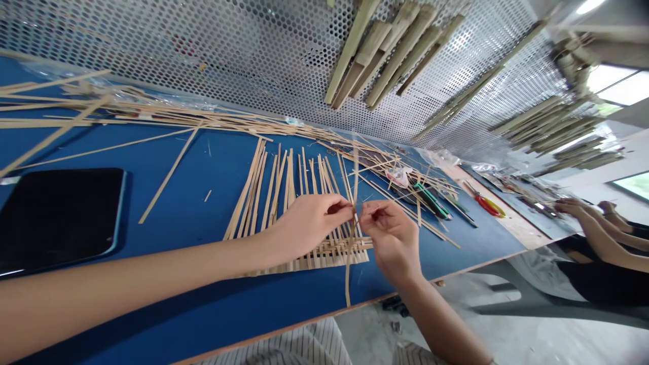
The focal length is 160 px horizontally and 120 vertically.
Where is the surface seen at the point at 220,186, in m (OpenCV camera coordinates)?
(-0.173, 0.010, 0.260)

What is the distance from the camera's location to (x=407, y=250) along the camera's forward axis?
0.17 meters

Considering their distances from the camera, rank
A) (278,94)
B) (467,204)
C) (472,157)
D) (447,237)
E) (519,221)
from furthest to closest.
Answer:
(472,157) → (519,221) → (467,204) → (278,94) → (447,237)

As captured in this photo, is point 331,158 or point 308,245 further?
point 331,158

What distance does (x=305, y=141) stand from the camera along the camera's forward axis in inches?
18.00

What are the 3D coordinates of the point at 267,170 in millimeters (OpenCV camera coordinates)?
(-121, -32, 322)

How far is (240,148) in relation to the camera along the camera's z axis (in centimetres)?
34.1

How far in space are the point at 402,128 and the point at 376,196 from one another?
480 millimetres

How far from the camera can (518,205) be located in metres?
0.81

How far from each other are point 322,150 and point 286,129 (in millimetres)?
132

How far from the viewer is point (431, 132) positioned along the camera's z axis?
0.72 metres

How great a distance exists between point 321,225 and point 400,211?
0.10m

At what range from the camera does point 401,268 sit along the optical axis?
0.533 feet

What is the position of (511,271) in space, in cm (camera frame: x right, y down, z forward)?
(134.1, 86.7, 115.9)

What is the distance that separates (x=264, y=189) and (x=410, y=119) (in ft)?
2.14

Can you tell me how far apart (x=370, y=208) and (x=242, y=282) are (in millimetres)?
182

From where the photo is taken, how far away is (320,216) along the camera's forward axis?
16.0cm

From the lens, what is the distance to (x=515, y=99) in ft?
2.07

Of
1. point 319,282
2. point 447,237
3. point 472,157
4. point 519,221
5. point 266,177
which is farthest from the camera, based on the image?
point 472,157

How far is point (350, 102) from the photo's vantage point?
1.663ft

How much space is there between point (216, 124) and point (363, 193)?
39.8 cm

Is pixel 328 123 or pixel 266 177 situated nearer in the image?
pixel 266 177
